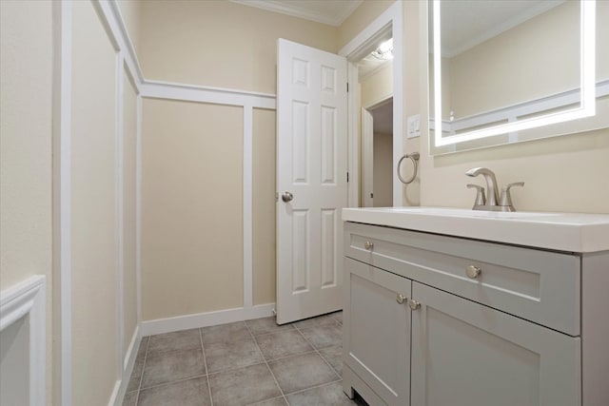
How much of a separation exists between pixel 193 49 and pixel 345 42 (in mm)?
1195

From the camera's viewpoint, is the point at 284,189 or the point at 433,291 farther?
the point at 284,189

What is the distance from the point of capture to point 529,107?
1135mm

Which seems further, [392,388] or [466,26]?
[466,26]

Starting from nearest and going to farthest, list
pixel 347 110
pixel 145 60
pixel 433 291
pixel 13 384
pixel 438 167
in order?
pixel 13 384 < pixel 433 291 < pixel 438 167 < pixel 145 60 < pixel 347 110

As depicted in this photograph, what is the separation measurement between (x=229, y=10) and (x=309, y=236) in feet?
5.87

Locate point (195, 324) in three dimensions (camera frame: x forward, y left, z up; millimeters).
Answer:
(2088, 774, -865)

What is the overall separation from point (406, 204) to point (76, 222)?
1544 mm

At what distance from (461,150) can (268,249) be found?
1506mm

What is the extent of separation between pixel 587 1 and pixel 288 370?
195cm

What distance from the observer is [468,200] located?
4.38 feet

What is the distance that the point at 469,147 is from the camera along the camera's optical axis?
4.41 ft

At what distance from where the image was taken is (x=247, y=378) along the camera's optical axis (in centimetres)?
149

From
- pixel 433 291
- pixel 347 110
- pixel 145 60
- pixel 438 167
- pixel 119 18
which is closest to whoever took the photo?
pixel 433 291

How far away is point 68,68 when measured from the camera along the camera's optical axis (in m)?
0.73

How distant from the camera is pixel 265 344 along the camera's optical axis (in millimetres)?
1844

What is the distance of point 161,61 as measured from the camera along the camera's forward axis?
2.02 m

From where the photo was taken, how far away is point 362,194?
303 cm

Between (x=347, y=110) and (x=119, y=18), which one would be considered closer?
(x=119, y=18)

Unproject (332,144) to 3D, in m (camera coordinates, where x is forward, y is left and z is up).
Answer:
(2.33, -0.22, 0.47)

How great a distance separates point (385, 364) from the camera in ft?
3.55

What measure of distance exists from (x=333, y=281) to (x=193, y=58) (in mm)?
1969

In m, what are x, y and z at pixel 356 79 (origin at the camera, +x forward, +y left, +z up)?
(2.46, -0.43, 1.03)
